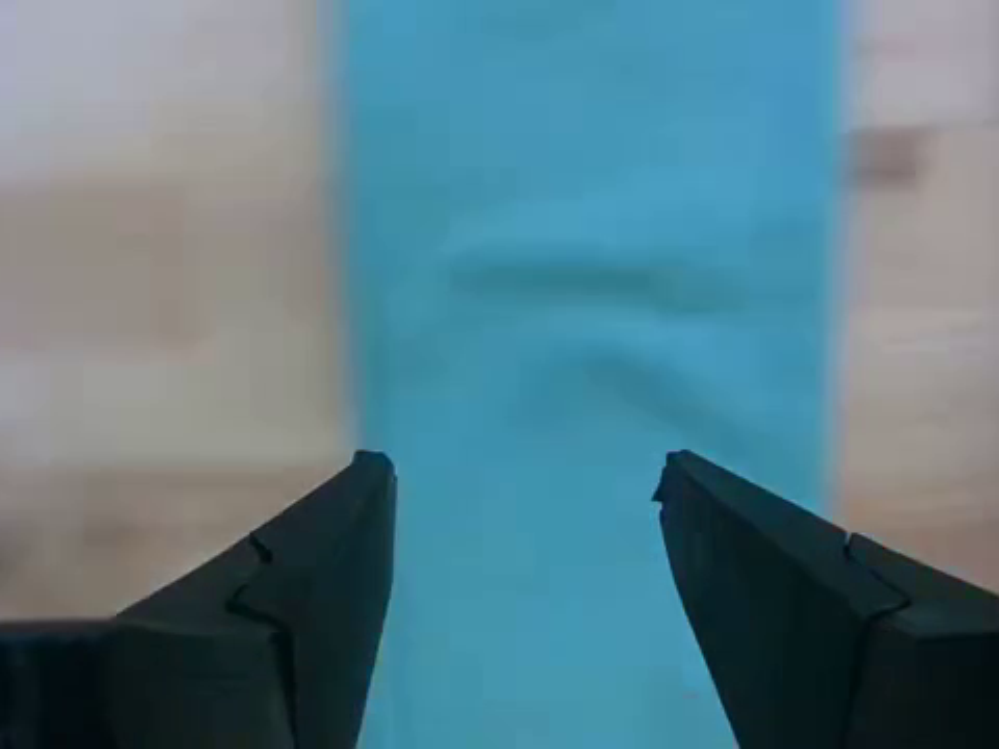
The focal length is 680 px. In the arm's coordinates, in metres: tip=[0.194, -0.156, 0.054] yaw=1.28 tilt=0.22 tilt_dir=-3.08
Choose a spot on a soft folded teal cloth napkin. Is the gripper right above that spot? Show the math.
Soft folded teal cloth napkin: pixel (587, 313)
Spot straight below the gripper: (542, 411)
Gap right in the picture ≈ 0.011 m
Gap up in the picture ≈ 0.024 m
Picture right, in the arm's axes = (cos(yaw), sin(yaw)) = (cos(1.28), sin(1.28)) = (0.287, 0.958)
Picture up, in the arm's axes = (-sin(yaw), cos(yaw)) = (-0.958, 0.287)
Move = gap right × picture right + gap up × picture up = 0.011 × (0.287, 0.958) + 0.024 × (-0.958, 0.287) = (-0.020, 0.017) m
Target = tip + move = (0.194, -0.156) + (-0.020, 0.017) = (0.174, -0.139) m
Distance to move = √((-0.020)² + 0.017²) = 0.026 m
Lined up (within 0.02 m)? 0.026 ≥ 0.02, so no
